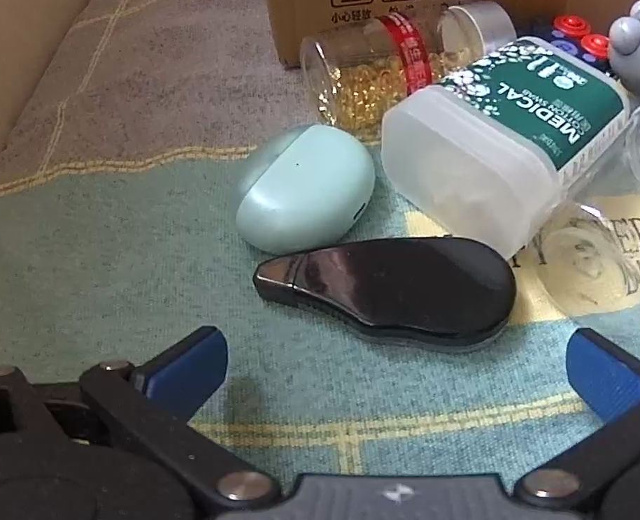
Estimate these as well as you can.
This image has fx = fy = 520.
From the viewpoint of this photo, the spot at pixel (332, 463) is 14.7cm away.
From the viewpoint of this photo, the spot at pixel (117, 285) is 19.4cm away.
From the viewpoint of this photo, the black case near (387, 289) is 16.5cm away.
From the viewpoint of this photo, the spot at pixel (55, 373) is 17.4cm away.
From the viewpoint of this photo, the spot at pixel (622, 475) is 6.1cm away.
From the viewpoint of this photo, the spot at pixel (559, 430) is 14.3cm away.
